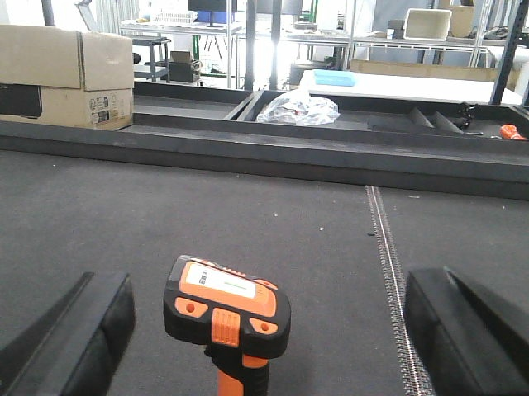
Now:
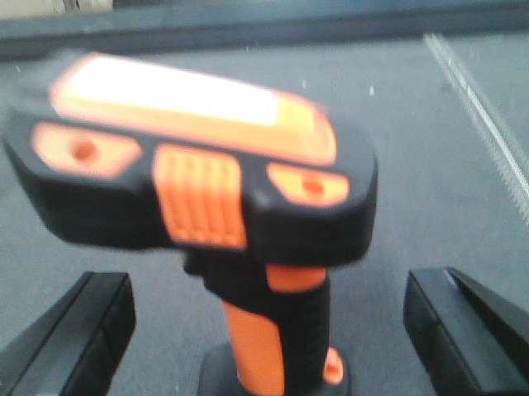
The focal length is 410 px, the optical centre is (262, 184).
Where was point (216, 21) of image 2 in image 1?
[217, 152]
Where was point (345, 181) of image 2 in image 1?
[276, 325]
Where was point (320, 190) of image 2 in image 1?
[267, 328]
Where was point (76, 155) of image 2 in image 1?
[187, 309]
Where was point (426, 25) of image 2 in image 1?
[367, 179]
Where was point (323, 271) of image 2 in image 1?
[266, 360]
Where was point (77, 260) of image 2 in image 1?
hidden
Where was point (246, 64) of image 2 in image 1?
[235, 190]
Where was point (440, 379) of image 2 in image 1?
on the gripper
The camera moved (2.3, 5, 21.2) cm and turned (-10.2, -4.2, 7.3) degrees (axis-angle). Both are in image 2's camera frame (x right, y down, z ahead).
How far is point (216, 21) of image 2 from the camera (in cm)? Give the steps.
In image 1: (217, 152)
Lens distortion: small
With the camera's turn undone = (217, 152) rotated by (10.2, 4.2, -7.3) degrees = (238, 82)
Disparity in y = 82 - 21 = 61 px
Pixels from centre = 82 - 184 = -102 px
Depth = (focal length × move down - pixels from centre × move ahead) / disparity = (410 × 5 - (-102) × 21.2) / 61 = (2050 - (-2162.4)) / 61 = 4212.4 / 61 = 69.1 cm
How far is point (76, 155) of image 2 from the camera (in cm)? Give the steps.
In image 1: (187, 309)
Lens distortion: small
With the camera's turn undone = (187, 309) rotated by (10.2, 4.2, -7.3) degrees = (231, 238)
Disparity in x = 231 - 76 = 155 px
Pixels from centre = 231 - 262 = -31 px
Depth = (focal length × move right - pixels from centre × move ahead) / disparity = (410 × 2.3 - (-31) × 21.2) / 155 = (943 - (-657.2)) / 155 = 1600.2 / 155 = 10.3 cm
